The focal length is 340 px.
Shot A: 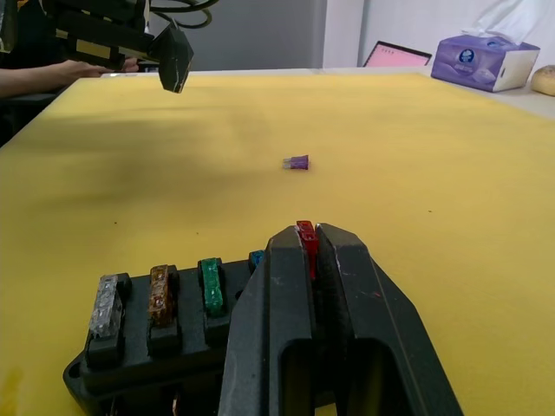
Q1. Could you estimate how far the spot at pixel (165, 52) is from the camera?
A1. 0.200 m

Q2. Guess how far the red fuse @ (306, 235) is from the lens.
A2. 0.098 m

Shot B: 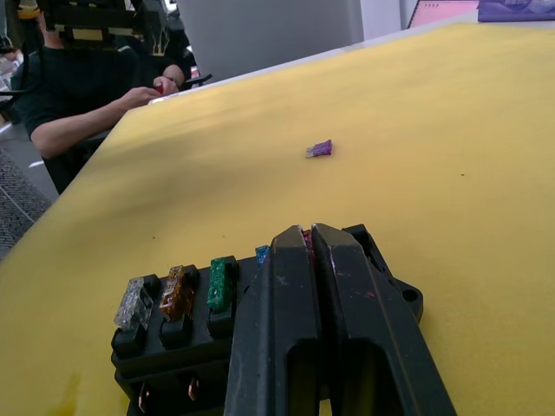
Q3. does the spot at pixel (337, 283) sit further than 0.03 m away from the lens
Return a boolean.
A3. True

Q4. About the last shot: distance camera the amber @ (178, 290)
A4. 0.122 m

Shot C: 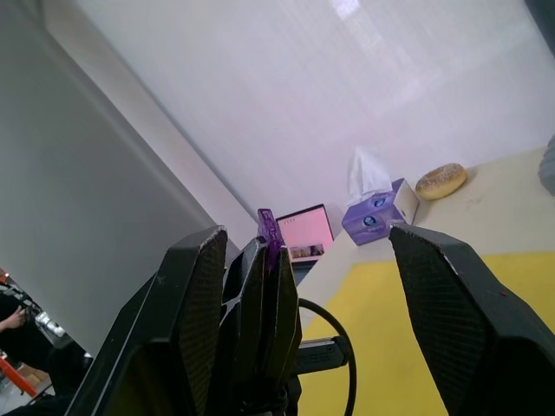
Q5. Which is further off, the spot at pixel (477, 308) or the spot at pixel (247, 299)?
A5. The spot at pixel (247, 299)

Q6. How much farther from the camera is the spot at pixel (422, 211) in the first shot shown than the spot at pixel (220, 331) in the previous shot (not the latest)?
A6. 0.081 m

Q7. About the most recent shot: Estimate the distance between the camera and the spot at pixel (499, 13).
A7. 0.582 m

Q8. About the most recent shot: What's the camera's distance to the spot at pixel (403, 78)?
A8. 0.767 m

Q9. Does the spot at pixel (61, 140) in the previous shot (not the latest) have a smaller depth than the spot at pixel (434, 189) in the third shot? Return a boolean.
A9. False

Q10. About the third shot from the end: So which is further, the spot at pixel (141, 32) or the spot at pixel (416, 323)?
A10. The spot at pixel (141, 32)

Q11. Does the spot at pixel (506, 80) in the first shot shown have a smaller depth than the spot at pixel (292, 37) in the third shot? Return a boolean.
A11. True

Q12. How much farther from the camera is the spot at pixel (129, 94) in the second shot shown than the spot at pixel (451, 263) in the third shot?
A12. 0.891 m

